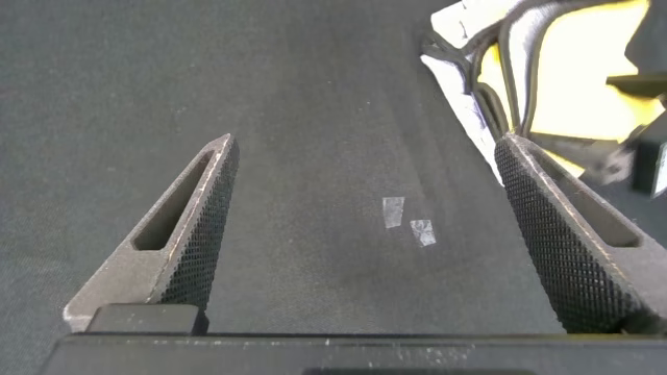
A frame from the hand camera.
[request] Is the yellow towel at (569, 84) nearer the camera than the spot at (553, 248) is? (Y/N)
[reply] N
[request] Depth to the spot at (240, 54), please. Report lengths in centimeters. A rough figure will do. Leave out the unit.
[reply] 30
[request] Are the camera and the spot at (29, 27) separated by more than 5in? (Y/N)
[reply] Y
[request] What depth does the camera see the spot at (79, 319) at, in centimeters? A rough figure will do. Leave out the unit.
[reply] 7
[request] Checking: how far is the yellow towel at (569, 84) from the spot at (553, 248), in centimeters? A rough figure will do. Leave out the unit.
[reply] 26
